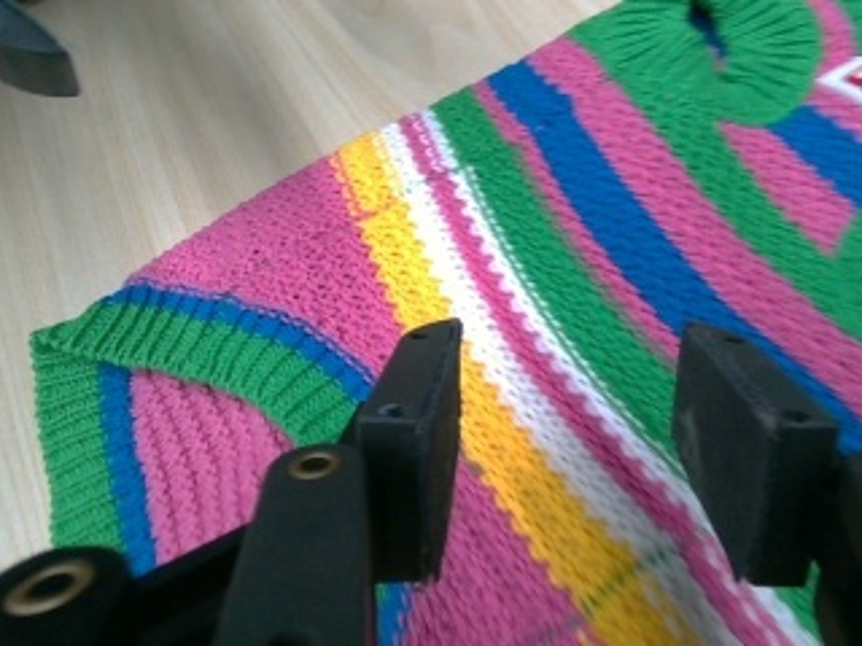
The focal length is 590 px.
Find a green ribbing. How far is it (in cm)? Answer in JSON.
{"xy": [604, 343], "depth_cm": 13.2}
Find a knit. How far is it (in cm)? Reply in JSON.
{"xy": [653, 184], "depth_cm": 14.7}
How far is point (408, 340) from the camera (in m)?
0.090
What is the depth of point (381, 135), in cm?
17.2
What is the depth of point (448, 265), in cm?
14.8
